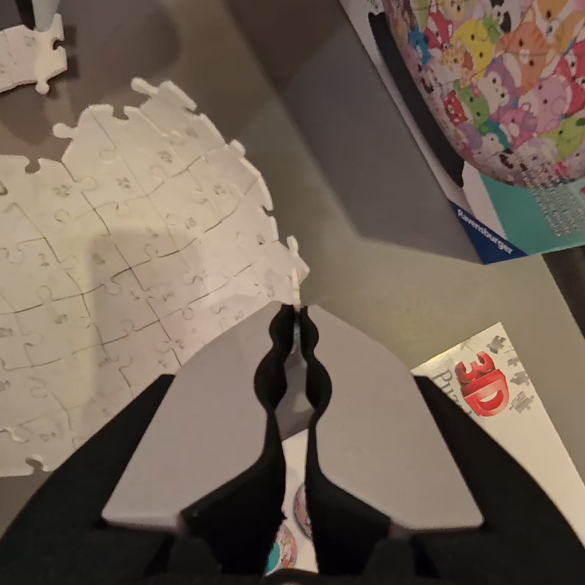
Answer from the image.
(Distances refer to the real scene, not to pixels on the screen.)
point (x=336, y=2) to point (x=39, y=312) dist:
8 in
3D distance between point (x=202, y=294) and point (x=408, y=206):
4 in
point (x=202, y=294) camera range:
7 in
point (x=235, y=353) observed depth:
4 in
point (x=408, y=206) or point (x=470, y=539) farther away:
point (x=408, y=206)
